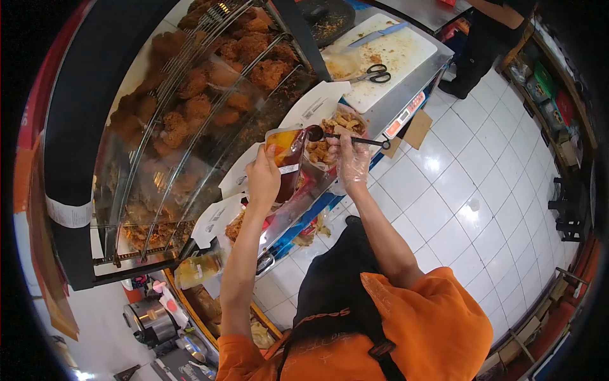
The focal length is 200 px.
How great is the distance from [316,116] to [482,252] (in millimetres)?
1641

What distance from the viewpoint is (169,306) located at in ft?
2.854

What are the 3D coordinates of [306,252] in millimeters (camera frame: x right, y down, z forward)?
(-33, 518, 1599)

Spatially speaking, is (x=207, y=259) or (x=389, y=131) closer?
(x=207, y=259)

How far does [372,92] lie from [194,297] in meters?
1.993

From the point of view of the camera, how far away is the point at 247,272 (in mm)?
363

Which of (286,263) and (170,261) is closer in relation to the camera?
(170,261)

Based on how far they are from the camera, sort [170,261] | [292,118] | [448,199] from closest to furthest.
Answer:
[292,118], [170,261], [448,199]

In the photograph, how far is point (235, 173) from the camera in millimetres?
513

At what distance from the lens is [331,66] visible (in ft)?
1.921

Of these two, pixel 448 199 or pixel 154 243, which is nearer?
pixel 154 243

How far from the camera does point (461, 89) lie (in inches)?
41.76

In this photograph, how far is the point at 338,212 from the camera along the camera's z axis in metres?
1.414

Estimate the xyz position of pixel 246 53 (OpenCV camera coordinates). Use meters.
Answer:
(-0.133, -0.286, 0.312)

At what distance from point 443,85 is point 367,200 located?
1.622 m

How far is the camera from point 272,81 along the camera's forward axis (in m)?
0.407

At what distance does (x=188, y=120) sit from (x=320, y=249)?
140.7cm

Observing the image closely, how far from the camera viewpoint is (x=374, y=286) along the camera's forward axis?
303 millimetres

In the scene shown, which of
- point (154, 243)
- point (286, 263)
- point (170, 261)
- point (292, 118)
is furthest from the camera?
point (286, 263)

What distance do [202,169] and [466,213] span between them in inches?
65.19

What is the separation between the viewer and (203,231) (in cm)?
57.0

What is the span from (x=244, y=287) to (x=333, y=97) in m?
0.520

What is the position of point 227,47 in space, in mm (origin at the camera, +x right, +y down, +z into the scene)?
(-186, -322, 313)
